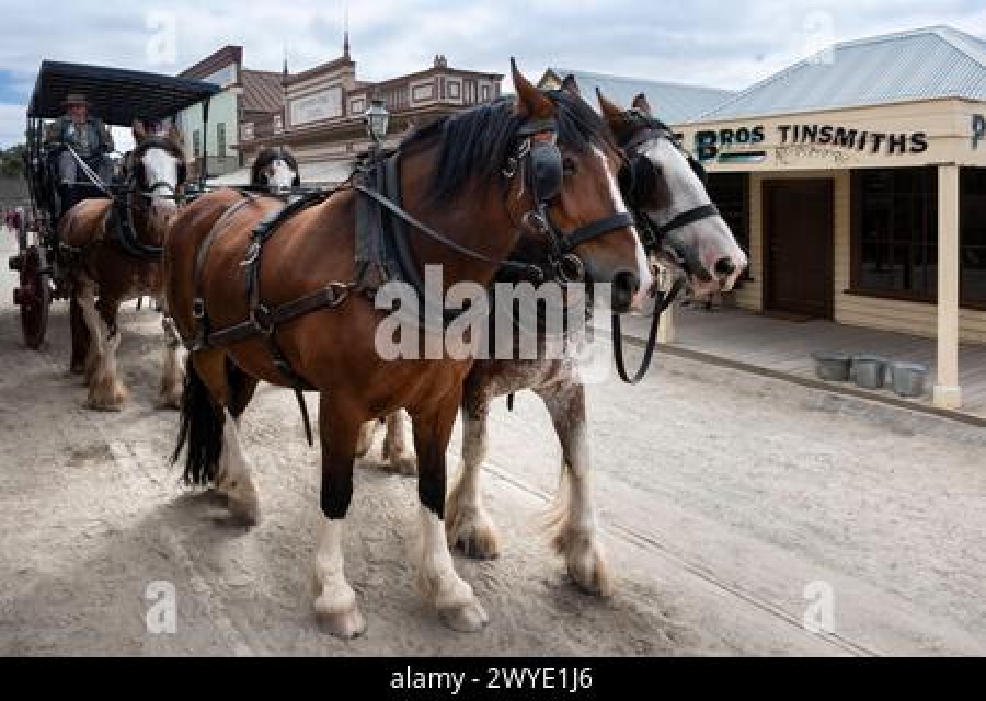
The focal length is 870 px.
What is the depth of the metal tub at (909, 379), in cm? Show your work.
Edges: (890, 378), (927, 378)
True size ≈ 32.4 cm
Size in pixels = 927 − 890 = 37 px
Depth = focal length × true size / size in pixels = 870 × 32.4 / 37 = 761.8 cm
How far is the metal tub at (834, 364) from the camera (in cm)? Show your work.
Edges: (813, 364), (851, 364)
True size ≈ 35.6 cm
Size in pixels = 851 − 813 = 38 px
Depth = focal length × true size / size in pixels = 870 × 35.6 / 38 = 815.1 cm
